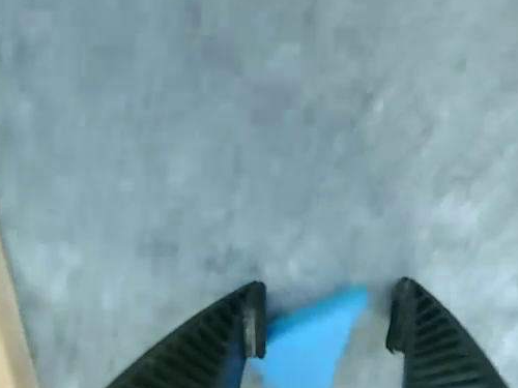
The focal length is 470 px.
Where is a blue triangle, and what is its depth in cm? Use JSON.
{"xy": [308, 340], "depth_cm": 12.1}
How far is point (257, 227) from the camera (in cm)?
11.6
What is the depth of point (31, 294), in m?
0.12
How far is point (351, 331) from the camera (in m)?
0.13
